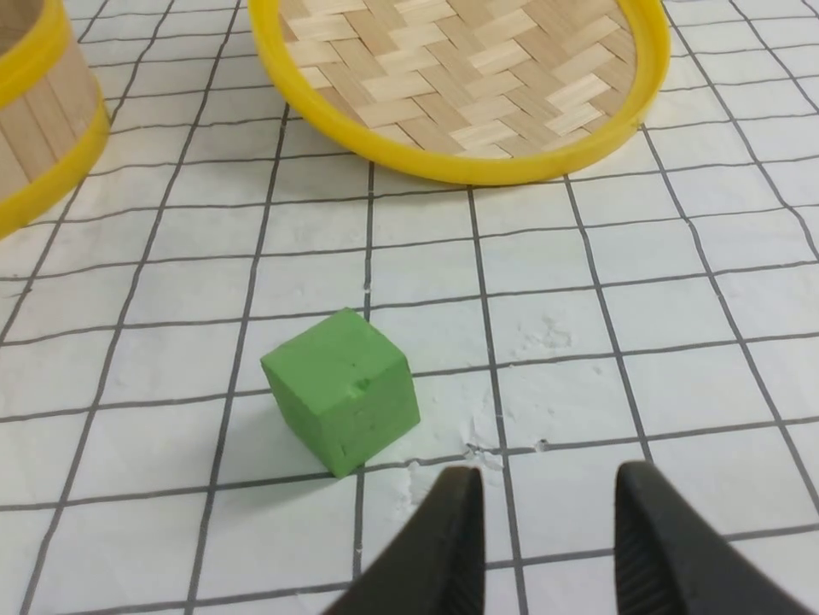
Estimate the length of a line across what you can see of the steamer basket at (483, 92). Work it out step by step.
Real size ~ 18.7 cm
Edges: (282, 92), (656, 92)
Size in pixels = 656 - 282 = 374 px
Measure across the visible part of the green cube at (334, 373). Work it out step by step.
Real size ~ 4.6 cm
Edges: (305, 331), (385, 446)
Size in pixels = sqrt((385 - 305)**2 + (446 - 331)**2) = 140 px
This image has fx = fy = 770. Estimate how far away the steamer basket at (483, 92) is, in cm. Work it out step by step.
Depth = focal length * real size / size in pixels = 770 * 18.7 / 374 = 38.5 cm
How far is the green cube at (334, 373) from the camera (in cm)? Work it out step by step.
Depth = focal length * real size / size in pixels = 770 * 4.6 / 140 = 25.3 cm
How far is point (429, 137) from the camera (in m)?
0.391
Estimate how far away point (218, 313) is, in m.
0.316
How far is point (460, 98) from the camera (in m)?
0.410
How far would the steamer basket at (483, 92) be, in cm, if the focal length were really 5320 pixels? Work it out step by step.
Depth = focal length * real size / size in pixels = 5320 * 18.7 / 374 = 266.0 cm
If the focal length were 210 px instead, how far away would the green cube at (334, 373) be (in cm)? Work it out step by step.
Depth = focal length * real size / size in pixels = 210 * 4.6 / 140 = 6.9 cm
